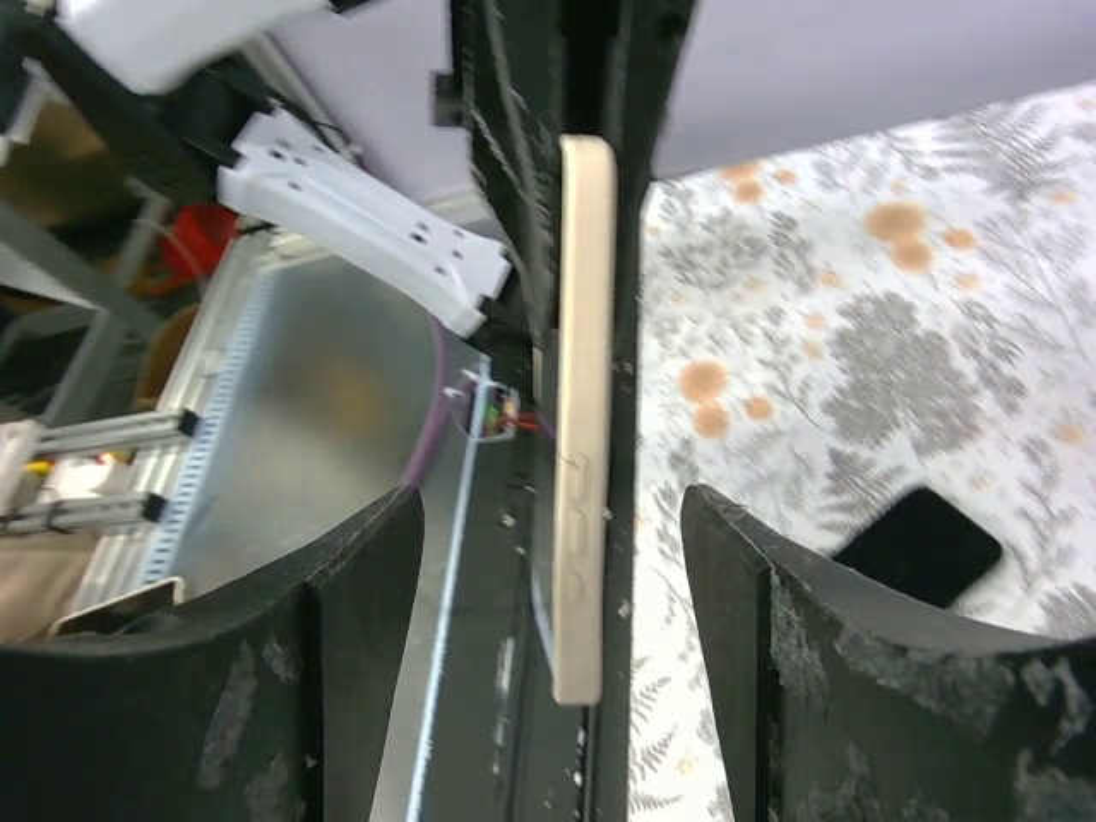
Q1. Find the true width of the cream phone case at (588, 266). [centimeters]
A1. Somewhere near 1.3 cm.

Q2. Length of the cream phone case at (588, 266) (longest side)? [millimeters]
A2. Looks like 145 mm.

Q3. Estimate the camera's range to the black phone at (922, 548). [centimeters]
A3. Depth: 43.9 cm.

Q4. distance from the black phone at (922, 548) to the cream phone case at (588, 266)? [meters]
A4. I get 0.385 m.

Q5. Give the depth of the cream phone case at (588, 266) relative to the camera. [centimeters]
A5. Its depth is about 16.1 cm.

